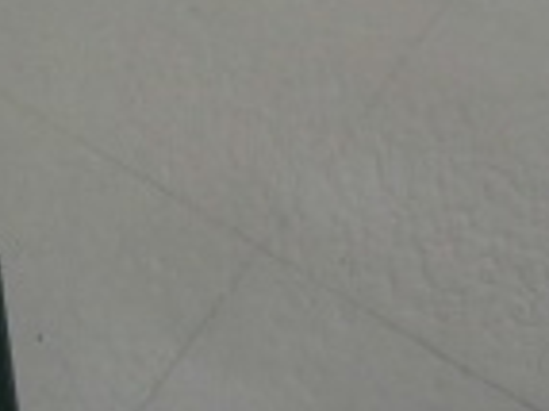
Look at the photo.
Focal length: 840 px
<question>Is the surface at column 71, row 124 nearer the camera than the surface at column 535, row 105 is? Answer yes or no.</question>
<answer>no</answer>
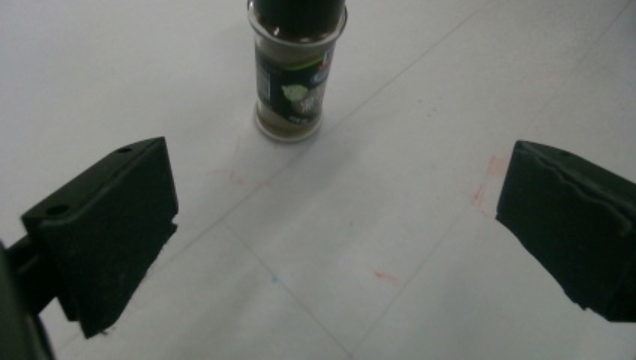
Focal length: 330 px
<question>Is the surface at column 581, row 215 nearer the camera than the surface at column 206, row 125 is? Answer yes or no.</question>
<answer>yes</answer>
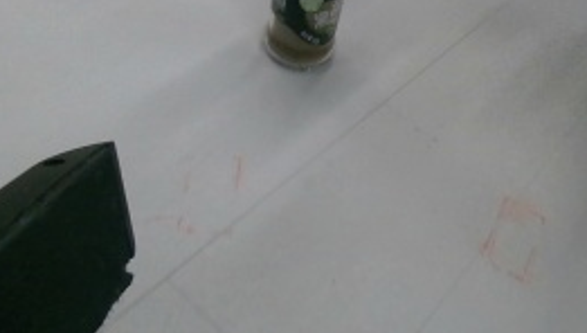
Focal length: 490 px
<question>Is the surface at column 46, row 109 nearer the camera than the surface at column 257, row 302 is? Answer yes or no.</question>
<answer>no</answer>
